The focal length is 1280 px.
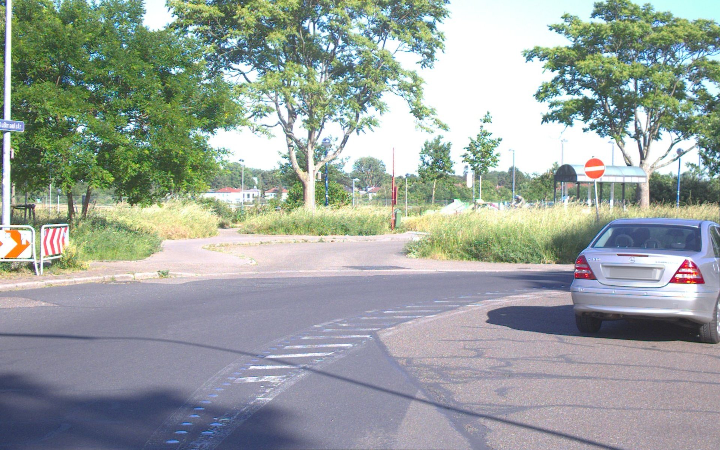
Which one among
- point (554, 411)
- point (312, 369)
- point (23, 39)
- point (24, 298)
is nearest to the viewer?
point (554, 411)

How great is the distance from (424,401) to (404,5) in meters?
47.5

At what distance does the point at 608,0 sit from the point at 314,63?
17.5m

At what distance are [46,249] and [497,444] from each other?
22.4m

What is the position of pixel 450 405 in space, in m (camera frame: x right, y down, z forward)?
(0.73, 1.43, 9.97)

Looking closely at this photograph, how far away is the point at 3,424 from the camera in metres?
8.75

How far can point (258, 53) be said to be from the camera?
198 ft

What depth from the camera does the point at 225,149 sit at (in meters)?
33.5

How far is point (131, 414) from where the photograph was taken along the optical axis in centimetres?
916

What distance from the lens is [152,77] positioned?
30470mm

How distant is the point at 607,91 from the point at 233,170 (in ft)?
121

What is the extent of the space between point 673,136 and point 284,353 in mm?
59684

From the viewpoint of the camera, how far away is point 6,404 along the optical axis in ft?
31.0

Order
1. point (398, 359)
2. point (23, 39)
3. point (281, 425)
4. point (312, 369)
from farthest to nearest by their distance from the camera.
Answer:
point (23, 39) > point (398, 359) > point (312, 369) > point (281, 425)

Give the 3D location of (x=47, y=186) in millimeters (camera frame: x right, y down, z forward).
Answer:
(-8372, -906, 34661)

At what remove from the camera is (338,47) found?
5528cm

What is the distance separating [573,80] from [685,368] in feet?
190

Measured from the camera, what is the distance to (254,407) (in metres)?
9.58

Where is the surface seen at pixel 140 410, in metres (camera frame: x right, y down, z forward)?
(-1.58, 1.37, 9.34)

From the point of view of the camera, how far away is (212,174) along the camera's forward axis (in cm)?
3271

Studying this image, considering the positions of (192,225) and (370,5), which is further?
(370,5)

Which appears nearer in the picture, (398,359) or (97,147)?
(398,359)

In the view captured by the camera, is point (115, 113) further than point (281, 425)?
Yes
